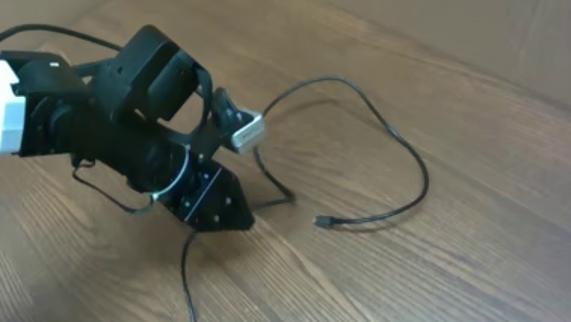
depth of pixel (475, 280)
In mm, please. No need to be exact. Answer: About 561 mm.
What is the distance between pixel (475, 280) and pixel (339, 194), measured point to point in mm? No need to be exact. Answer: Estimated: 182 mm.
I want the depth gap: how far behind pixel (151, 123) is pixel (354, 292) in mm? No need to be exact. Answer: 128 mm, approximately.
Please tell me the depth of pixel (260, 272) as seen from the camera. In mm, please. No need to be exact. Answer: I'd say 589 mm.
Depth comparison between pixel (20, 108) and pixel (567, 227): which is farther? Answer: Pixel (567, 227) lies farther out.
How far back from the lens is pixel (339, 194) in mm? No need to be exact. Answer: Looks like 645 mm.
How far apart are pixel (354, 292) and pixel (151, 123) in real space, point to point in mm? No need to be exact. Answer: That's roughly 298 mm.
